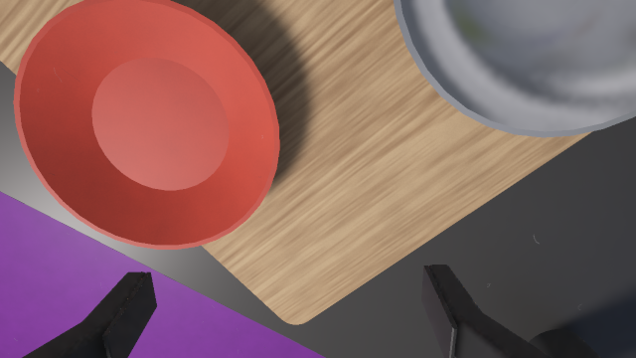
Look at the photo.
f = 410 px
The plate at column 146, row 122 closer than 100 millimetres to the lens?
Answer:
No
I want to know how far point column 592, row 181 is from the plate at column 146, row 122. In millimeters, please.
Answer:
Approximately 276 millimetres
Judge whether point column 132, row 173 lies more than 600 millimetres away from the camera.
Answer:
No
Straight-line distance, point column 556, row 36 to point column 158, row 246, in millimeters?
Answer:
Approximately 256 millimetres
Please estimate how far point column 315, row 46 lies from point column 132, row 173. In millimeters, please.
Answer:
Approximately 136 millimetres
